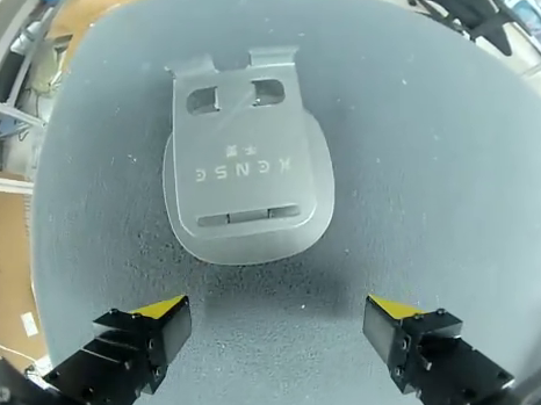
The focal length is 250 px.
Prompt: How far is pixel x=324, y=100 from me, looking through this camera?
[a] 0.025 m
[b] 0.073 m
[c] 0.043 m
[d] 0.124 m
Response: [d]

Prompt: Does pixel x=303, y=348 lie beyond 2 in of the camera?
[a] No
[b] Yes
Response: [b]

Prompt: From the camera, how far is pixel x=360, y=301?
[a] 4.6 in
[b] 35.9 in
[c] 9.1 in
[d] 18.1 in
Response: [a]

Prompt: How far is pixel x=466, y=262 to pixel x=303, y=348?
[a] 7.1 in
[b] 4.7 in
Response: [b]

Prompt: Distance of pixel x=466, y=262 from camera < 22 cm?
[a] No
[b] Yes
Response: [b]

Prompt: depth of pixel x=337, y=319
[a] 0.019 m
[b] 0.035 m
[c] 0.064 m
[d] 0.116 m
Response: [d]

